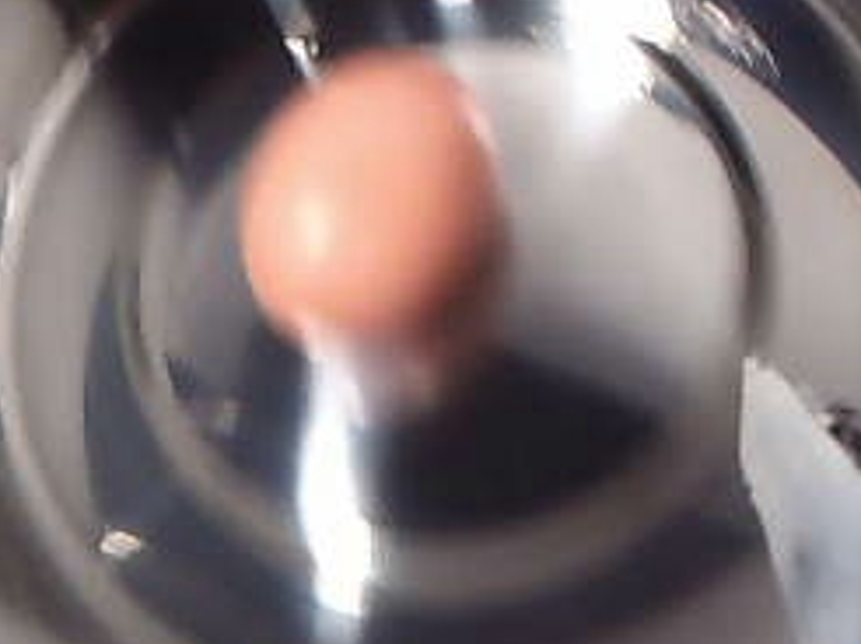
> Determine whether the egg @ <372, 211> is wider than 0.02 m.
yep
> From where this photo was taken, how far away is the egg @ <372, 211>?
285 mm
